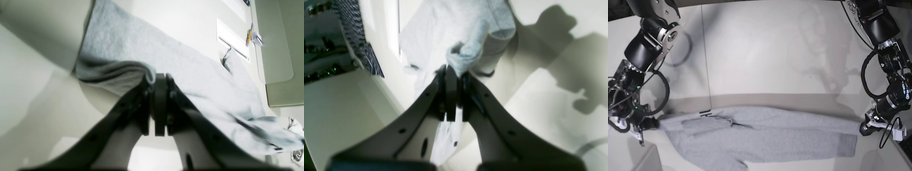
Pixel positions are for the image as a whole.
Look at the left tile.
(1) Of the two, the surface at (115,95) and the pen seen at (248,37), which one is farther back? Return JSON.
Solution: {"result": "pen seen at (248,37)"}
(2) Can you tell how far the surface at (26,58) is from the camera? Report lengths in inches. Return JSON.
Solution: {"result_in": 8.2}
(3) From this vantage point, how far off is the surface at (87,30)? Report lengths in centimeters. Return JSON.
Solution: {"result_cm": 26.0}
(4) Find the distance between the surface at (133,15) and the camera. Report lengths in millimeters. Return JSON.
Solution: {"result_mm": 316}
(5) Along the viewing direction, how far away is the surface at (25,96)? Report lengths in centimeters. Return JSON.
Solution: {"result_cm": 19.9}
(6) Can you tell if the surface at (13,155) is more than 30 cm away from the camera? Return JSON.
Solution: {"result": false}
